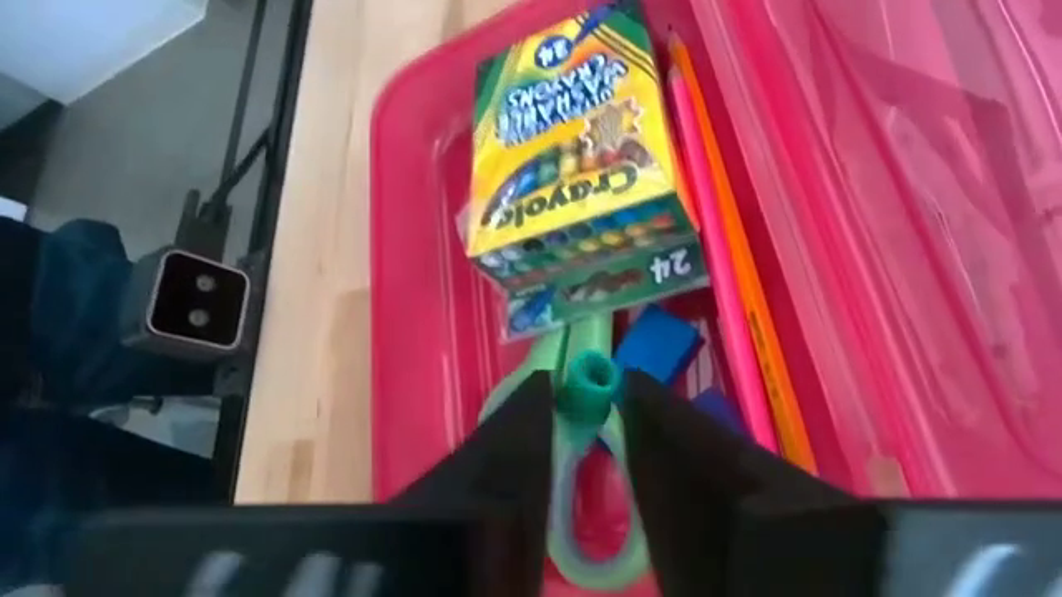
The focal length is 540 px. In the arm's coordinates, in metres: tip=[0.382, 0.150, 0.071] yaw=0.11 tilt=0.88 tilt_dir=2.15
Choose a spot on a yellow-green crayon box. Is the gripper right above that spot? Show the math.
Yellow-green crayon box: pixel (571, 158)
Going straight down, the gripper lands at: (685, 435)
Gap right in the image ≈ -0.020 m
Gap up in the image ≈ 0.086 m
Image right, in the arm's axes = (cos(yaw), sin(yaw)) = (cos(0.11), sin(0.11)) = (0.994, 0.110)
Image up, in the arm's axes = (-sin(yaw), cos(yaw)) = (-0.110, 0.994)
Move = gap right * image right + gap up * image up = -0.020 * (0.994, 0.110) + 0.086 * (-0.110, 0.994) = (-0.029, 0.083) m
Target = tip + move = (0.382, 0.150) + (-0.029, 0.083) = (0.353, 0.233) m
Distance to move = sqrt((-0.029)^2 + 0.083^2) = 0.088 m
Lined up (within 0.02 m)? 0.088 >= 0.02, so no
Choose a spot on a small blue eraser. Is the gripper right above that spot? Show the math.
Small blue eraser: pixel (659, 347)
Going straight down, the gripper lands at: (685, 435)
Gap right in the image ≈ -0.004 m
Gap up in the image ≈ 0.028 m
Image right, in the arm's axes = (cos(yaw), sin(yaw)) = (cos(0.11), sin(0.11)) = (0.994, 0.110)
Image up, in the arm's axes = (-sin(yaw), cos(yaw)) = (-0.110, 0.994)
Move = gap right * image right + gap up * image up = -0.004 * (0.994, 0.110) + 0.028 * (-0.110, 0.994) = (-0.007, 0.027) m
Target = tip + move = (0.382, 0.150) + (-0.007, 0.027) = (0.375, 0.177) m
Distance to move = sqrt((-0.007)^2 + 0.027^2) = 0.028 m
Lined up (within 0.02 m)? 0.028 >= 0.02, so no
